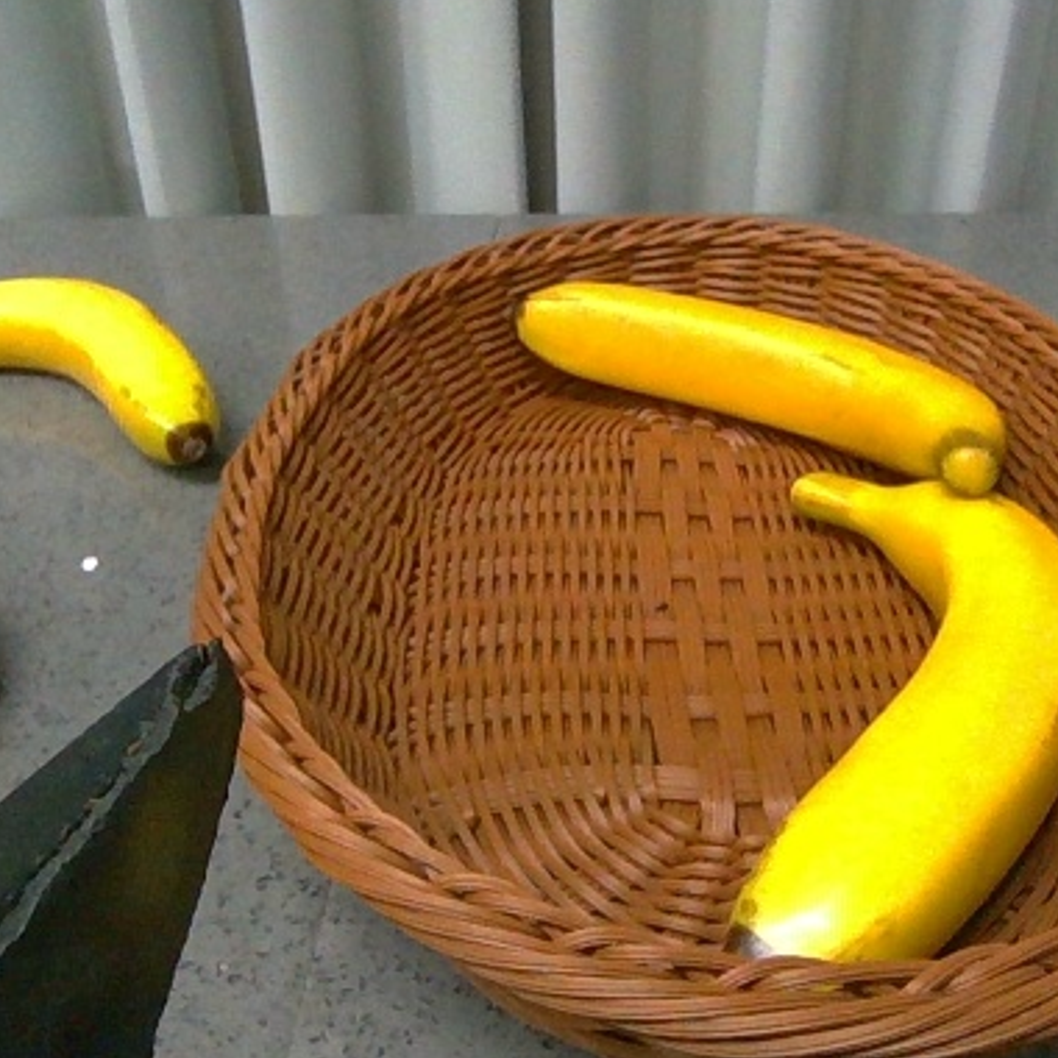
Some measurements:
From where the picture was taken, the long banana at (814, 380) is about 37.9 cm away.
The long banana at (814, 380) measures 3.9 cm across.
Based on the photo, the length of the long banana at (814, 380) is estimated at 17.5 cm.
